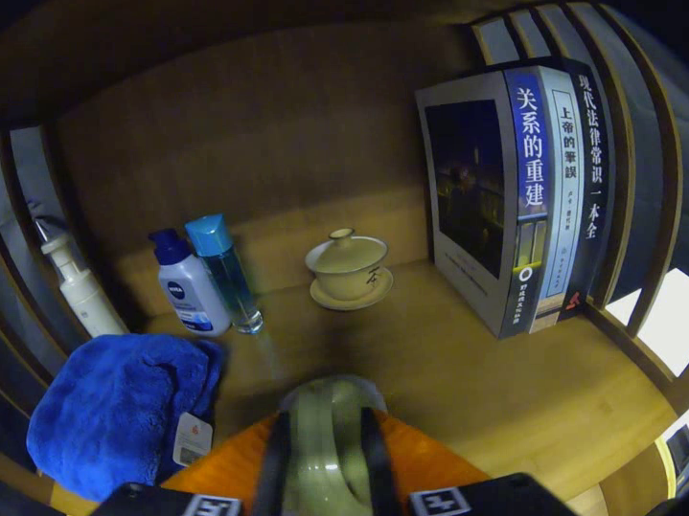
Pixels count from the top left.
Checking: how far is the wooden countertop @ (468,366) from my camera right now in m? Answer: around 0.231 meters
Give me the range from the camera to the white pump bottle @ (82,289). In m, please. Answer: around 0.254 meters
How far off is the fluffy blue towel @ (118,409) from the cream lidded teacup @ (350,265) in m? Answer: around 0.243 meters
